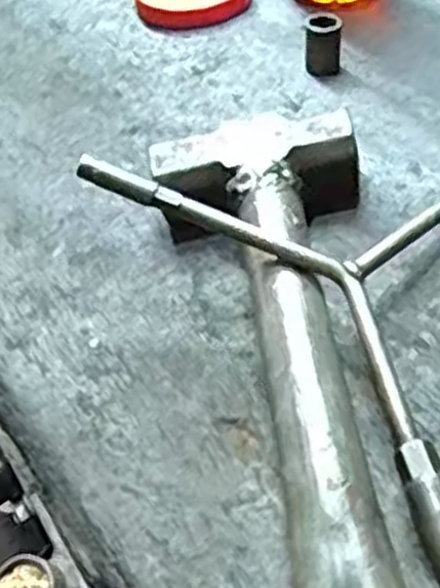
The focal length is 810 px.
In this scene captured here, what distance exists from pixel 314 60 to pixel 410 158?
0.351ft

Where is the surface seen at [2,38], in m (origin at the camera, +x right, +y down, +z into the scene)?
(-0.174, -0.204, 0.642)

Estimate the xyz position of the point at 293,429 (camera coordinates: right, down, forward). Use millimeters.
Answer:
(29, 52, 323)

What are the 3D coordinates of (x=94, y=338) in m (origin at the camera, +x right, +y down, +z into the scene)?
(-0.061, 0.021, 0.410)

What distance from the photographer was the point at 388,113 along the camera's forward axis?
48.8 cm

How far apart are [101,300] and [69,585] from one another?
144 millimetres

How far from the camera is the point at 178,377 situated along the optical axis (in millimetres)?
388

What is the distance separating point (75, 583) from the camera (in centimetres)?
33.5

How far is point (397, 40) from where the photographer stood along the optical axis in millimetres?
548

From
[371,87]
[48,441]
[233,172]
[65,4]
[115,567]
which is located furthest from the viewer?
[65,4]

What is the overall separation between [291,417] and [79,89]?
334 millimetres

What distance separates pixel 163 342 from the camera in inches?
15.93

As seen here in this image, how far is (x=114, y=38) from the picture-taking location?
0.59 meters

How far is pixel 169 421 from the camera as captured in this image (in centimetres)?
37.1

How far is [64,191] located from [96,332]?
12.3 cm

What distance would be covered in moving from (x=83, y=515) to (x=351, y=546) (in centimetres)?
11.3

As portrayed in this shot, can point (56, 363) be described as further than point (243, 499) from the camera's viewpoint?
Yes

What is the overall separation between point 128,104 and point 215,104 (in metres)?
0.06

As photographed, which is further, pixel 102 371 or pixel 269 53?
pixel 269 53

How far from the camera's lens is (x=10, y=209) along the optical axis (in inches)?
19.24

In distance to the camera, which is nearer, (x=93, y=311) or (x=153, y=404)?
(x=153, y=404)

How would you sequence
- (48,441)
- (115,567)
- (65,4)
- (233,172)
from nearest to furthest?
(115,567) < (48,441) < (233,172) < (65,4)

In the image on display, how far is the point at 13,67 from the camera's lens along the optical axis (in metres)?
0.60
